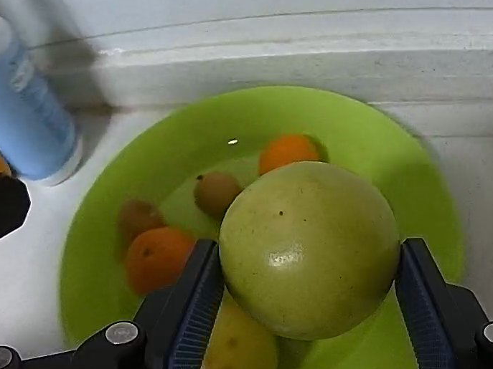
For the big pale-green round fruit at (x=308, y=243) to reach the yellow-green fruit at (x=240, y=359), which depth direction relative to the camera is needed: farther or closer?
Answer: Farther.
Is the big pale-green round fruit at (x=308, y=243) over 8cm across? Return a boolean.
Answer: False
As seen in the frame, should the big pale-green round fruit at (x=308, y=243) be carried up or down to reach the yellow-green fruit at (x=240, y=359)?
Answer: Down.
